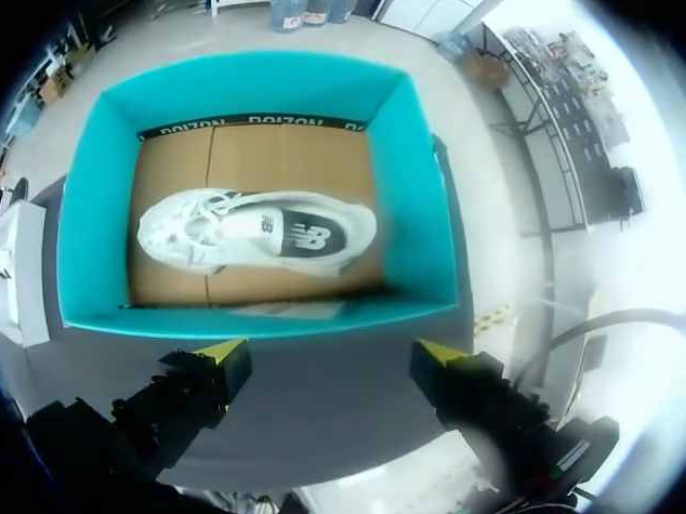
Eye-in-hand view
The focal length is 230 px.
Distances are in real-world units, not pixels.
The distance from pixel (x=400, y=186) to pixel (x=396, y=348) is 25.0cm.
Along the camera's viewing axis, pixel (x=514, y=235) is 160.7cm out.
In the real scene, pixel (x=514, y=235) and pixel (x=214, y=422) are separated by 222.3cm, point to point.
